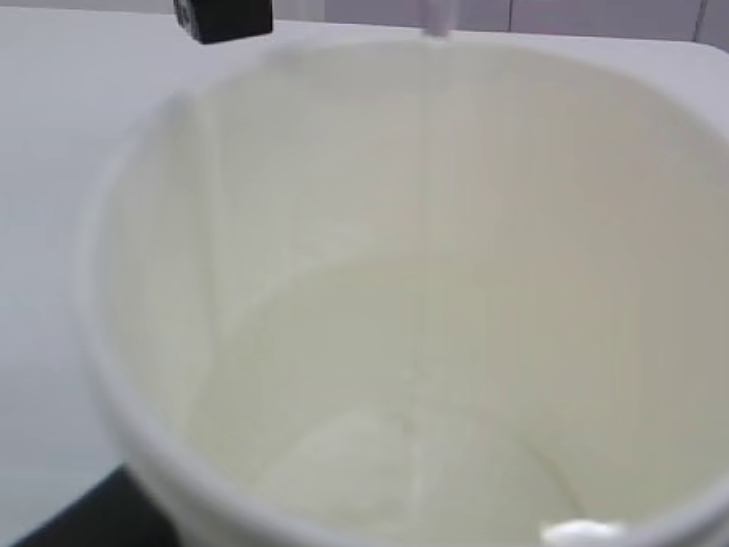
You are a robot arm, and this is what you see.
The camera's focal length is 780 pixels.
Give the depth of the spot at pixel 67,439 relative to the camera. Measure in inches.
Roughly 11.6 in.
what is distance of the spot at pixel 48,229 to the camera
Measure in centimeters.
Roughly 40.6 cm from the viewpoint.
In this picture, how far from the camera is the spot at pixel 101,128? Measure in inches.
Depth: 19.7 in.
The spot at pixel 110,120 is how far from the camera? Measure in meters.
0.508 m.
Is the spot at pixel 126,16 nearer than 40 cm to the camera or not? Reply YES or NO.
NO
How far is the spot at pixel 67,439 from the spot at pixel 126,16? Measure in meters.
Roughly 0.477 m.
